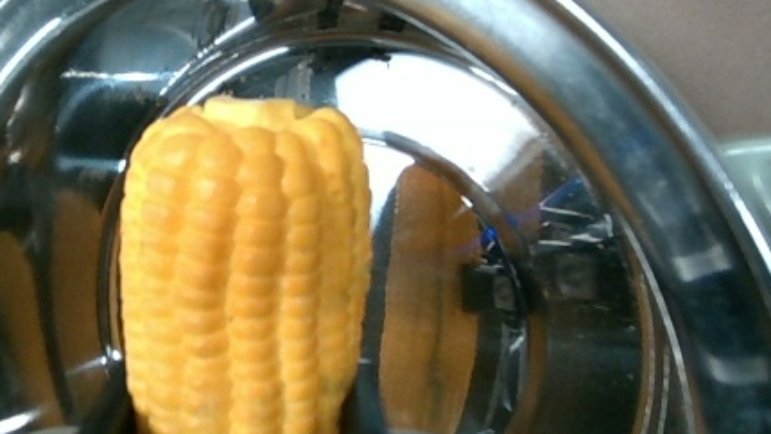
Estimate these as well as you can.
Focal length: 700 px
Pointing the TCP at the corn at <237, 307> means moving it in the image up.
